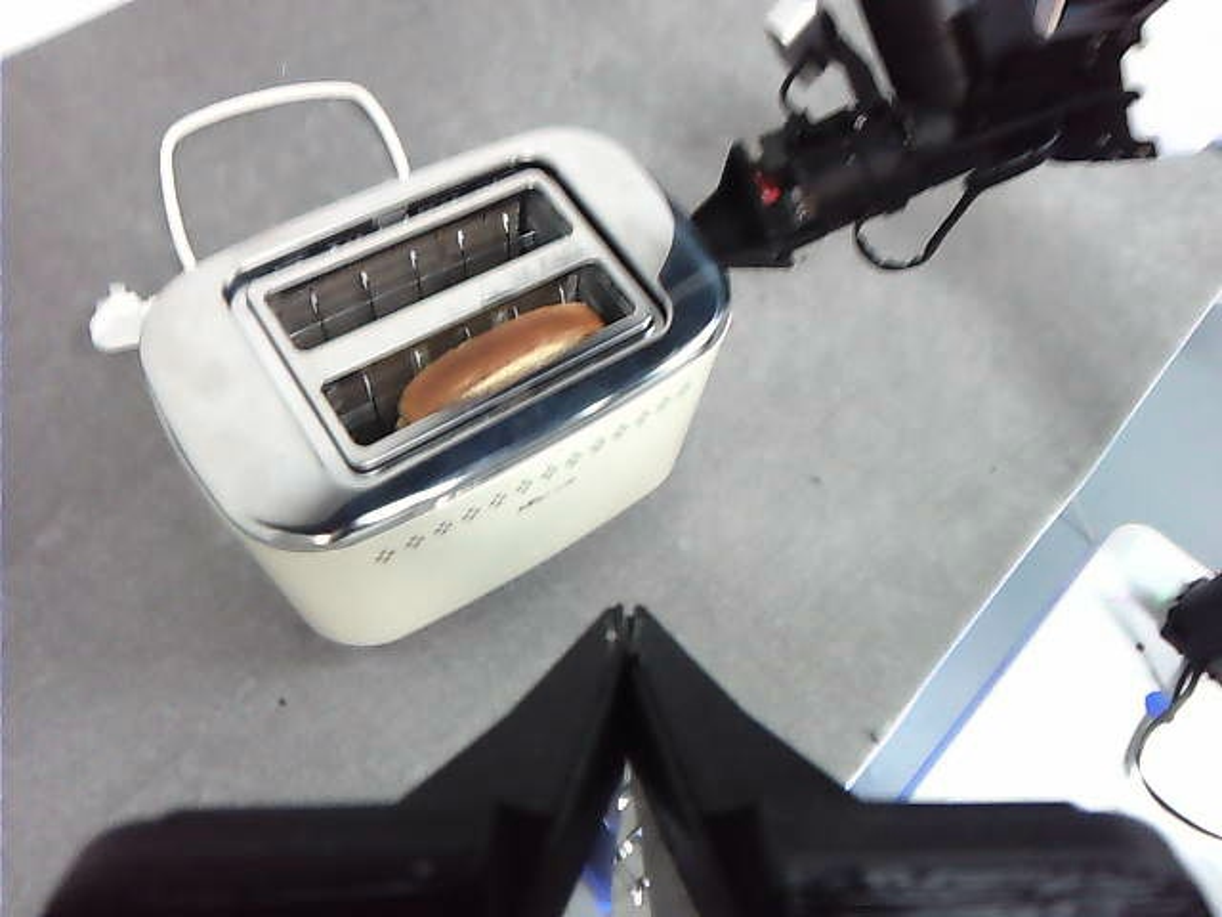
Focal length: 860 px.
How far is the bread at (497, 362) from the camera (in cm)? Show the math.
Actual size ≈ 2.5 cm
Edges: (483, 334), (508, 384)
Size in the image = √((508 − 483)² + (384 − 334)²) = 56 px
Depth = focal length × actual size / size in the image = 860 × 2.5 / 56 = 38.4 cm
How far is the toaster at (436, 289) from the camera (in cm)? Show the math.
Actual size ≈ 25.4 cm
Edges: (187, 469), (627, 153)
Size in the image = √((627 − 187)² + (469 − 153)²) = 542 px
Depth = focal length × actual size / size in the image = 860 × 25.4 / 542 = 40.3 cm
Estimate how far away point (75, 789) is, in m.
0.444
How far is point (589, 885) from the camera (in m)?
0.093
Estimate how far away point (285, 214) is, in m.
0.615
